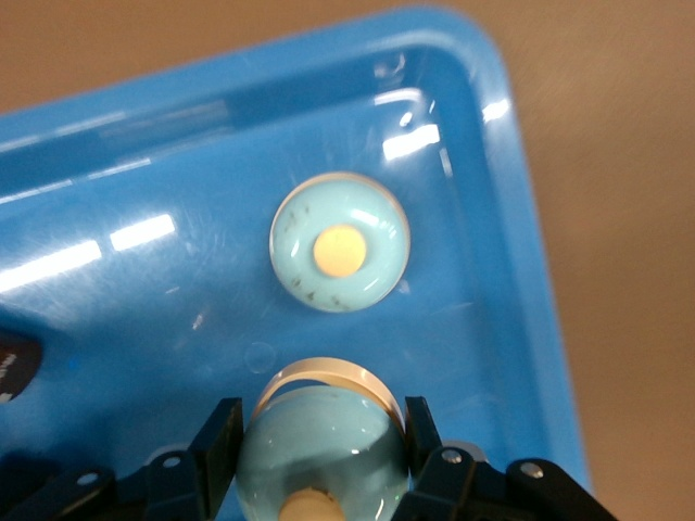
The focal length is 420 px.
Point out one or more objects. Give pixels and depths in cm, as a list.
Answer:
- light blue bell (315,456): 12.0 cm

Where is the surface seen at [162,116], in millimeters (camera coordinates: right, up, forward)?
(-77, 60, 172)

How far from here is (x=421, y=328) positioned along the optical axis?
21.2cm

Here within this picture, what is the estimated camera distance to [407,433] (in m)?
0.14

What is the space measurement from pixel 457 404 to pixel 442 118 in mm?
143

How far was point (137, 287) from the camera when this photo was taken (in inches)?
8.12

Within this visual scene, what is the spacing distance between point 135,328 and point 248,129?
0.11 metres

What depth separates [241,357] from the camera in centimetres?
21.2

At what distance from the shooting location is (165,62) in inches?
7.68

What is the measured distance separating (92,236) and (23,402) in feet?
0.31

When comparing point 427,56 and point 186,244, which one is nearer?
point 427,56

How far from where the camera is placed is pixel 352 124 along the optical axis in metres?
0.20

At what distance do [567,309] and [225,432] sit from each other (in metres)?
0.17

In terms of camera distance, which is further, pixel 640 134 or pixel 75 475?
pixel 640 134

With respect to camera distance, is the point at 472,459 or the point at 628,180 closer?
the point at 472,459

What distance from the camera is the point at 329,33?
164 mm

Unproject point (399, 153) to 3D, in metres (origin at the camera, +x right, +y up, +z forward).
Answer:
(0.023, 0.052, 0.201)

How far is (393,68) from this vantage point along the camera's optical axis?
0.588 ft
